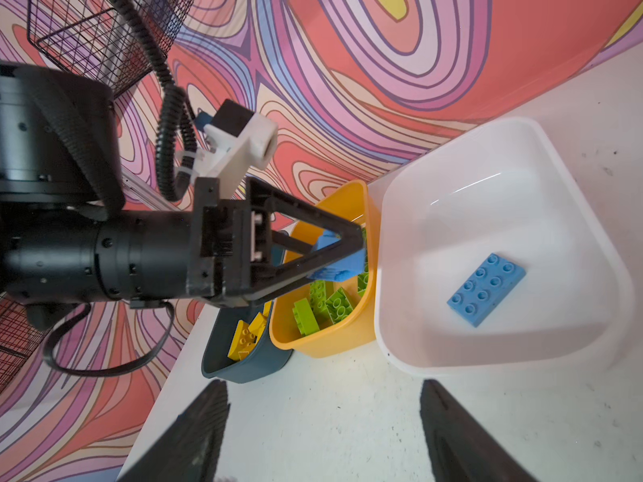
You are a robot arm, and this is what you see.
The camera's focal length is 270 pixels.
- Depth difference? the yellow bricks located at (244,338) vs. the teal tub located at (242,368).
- Roughly 4.4 inches farther from the camera.
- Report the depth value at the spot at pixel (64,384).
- That's 22.9 inches.
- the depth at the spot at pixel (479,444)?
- Close to 2.5 inches.
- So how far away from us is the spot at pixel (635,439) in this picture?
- Around 6.2 inches.
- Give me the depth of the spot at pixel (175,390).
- Its depth is about 23.6 inches.
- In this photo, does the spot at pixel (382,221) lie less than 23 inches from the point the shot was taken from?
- Yes
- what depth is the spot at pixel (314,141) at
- Close to 21.5 inches.
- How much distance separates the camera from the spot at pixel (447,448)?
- That's 3.1 inches.
